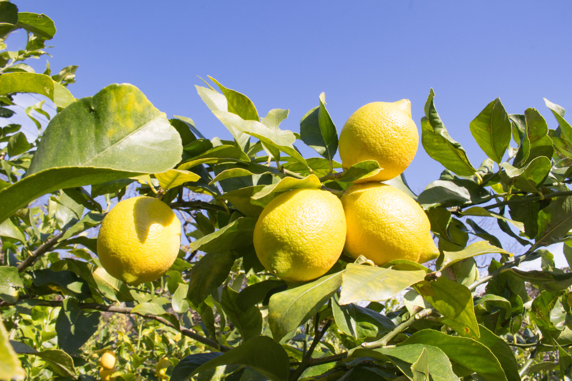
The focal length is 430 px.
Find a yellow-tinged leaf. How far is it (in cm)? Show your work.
Position in the image: (175, 178)
Edges: (157, 179), (199, 176)
Size in the image = √((199 - 157)² + (179 - 176)²) = 42 px
Real size ≈ 3.5 cm
Distance from the camera = focal length · real size / size in the image = 430 · 3.5 / 42 = 35.8 cm
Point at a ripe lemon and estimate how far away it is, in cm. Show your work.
Position in the image: (386, 225)
Edges: (341, 196), (436, 256)
Size in the image = √((436 - 341)² + (256 - 196)²) = 112 px
Real size ≈ 8.3 cm
Distance from the camera = focal length · real size / size in the image = 430 · 8.3 / 112 = 31.9 cm
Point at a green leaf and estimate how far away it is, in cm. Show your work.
Position in the image: (263, 134)
Edges: (214, 111), (306, 162)
Size in the image = √((306 - 214)² + (162 - 111)²) = 105 px
Real size ≈ 7.9 cm
Distance from the camera = focal length · real size / size in the image = 430 · 7.9 / 105 = 32.4 cm
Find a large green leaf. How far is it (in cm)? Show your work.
Position in the image: (443, 142)
Edges: (425, 103), (463, 175)
Size in the image = √((463 - 425)² + (175 - 103)²) = 81 px
Real size ≈ 7.3 cm
Distance from the camera = focal length · real size / size in the image = 430 · 7.3 / 81 = 38.8 cm
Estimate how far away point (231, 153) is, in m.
0.380
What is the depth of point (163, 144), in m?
0.243
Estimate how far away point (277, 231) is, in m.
0.293
